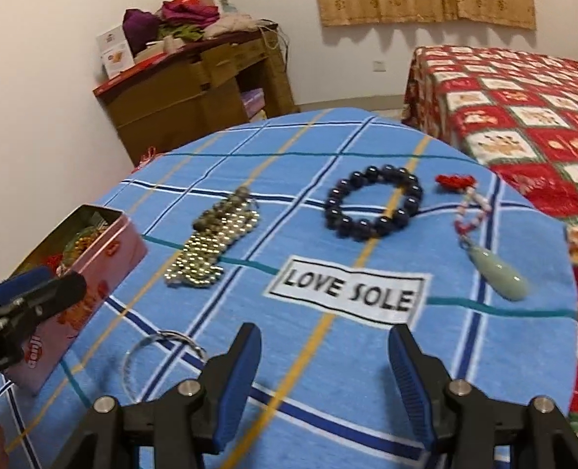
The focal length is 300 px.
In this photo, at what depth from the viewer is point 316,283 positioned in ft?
0.606

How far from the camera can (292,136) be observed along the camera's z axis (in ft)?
1.217

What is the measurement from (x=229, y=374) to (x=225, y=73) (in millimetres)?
1362

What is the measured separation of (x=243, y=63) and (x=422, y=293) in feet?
5.375

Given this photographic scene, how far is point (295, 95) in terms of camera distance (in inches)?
85.25

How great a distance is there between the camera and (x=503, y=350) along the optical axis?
0.339 ft

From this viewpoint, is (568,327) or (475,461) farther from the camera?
(568,327)

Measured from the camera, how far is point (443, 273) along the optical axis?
0.501 feet

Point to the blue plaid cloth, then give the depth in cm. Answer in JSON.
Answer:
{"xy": [329, 458], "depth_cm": 9.9}

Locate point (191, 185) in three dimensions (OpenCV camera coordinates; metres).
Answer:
(-0.120, -0.061, 0.354)

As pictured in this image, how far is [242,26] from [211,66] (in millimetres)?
497

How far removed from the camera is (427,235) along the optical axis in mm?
179

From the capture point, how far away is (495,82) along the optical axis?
44.6cm

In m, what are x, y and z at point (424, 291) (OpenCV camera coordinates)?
(0.074, 0.031, 0.151)

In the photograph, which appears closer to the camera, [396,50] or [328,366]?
[328,366]

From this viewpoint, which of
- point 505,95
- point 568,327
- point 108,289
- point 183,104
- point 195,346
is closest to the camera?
point 568,327

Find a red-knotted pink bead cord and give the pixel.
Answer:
(462, 228)

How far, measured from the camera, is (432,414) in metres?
0.060

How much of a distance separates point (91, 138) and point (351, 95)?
175.4cm
